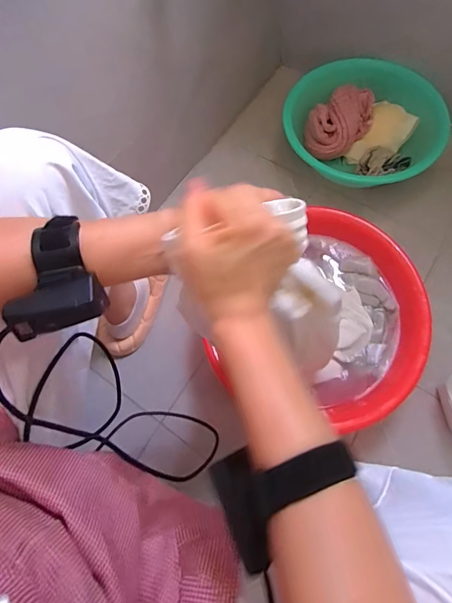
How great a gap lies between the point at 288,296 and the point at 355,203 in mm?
540

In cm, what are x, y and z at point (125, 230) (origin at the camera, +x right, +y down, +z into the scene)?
(-8.5, -6.5, 32.9)

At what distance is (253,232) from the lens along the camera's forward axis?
0.934 feet

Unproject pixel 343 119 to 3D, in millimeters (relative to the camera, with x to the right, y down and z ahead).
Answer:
(282, -438, 825)

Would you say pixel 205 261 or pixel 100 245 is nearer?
pixel 205 261

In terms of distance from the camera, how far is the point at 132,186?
1.726 feet

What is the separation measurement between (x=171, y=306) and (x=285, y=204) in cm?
49.5

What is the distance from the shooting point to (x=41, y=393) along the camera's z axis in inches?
17.40

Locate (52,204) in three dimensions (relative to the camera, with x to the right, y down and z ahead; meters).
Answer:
(-0.166, -0.098, 0.367)

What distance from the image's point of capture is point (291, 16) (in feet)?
2.392

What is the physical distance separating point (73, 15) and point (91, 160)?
20.3cm

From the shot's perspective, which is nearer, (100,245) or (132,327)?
(100,245)

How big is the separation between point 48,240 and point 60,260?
0.064 ft

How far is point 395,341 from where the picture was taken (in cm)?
68.9

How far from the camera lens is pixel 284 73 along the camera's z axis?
98.1 centimetres

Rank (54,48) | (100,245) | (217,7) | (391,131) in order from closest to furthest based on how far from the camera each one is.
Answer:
1. (100,245)
2. (54,48)
3. (217,7)
4. (391,131)

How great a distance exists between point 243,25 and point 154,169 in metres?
0.376

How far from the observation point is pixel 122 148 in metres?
0.632

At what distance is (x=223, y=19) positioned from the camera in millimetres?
683

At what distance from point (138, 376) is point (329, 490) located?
59.3 cm

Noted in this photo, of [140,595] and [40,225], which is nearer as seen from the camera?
[40,225]

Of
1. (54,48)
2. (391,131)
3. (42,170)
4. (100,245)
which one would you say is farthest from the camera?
(391,131)

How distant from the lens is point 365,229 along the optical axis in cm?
69.7
